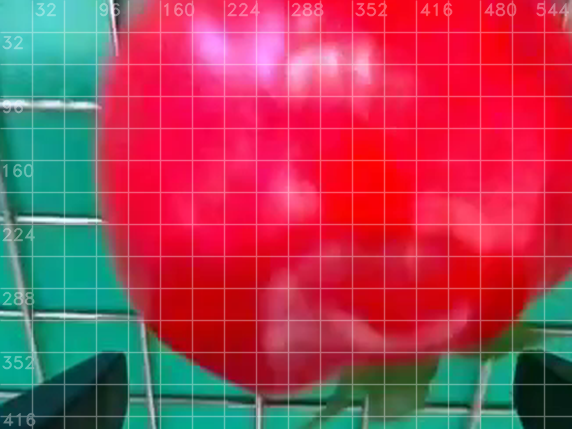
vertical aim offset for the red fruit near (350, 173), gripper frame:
Up by 1.7 inches
